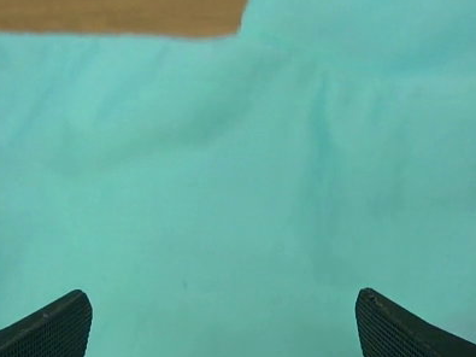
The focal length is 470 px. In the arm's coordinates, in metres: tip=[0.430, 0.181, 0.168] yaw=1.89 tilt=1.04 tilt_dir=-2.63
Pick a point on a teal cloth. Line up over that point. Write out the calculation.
Teal cloth: pixel (218, 186)
Where the gripper would land: (309, 301)
Offset right in the image ≈ -0.059 m
Offset up in the image ≈ 0.080 m
Image right, in the arm's axes = (cos(yaw), sin(yaw)) = (cos(1.89), sin(1.89)) = (-0.314, 0.949)
Image up, in the arm's axes = (-sin(yaw), cos(yaw)) = (-0.949, -0.314)
Move = offset right × image right + offset up × image up = -0.059 × (-0.314, 0.949) + 0.080 × (-0.949, -0.314) = (-0.057, -0.081) m
Target = tip + move = (0.430, 0.181) + (-0.057, -0.081) = (0.373, 0.100) m
Distance to move = √((-0.057)² + (-0.081)²) = 0.099 m
Lined up before the move (within 0.02 m)? 0.099 ≥ 0.02, so no
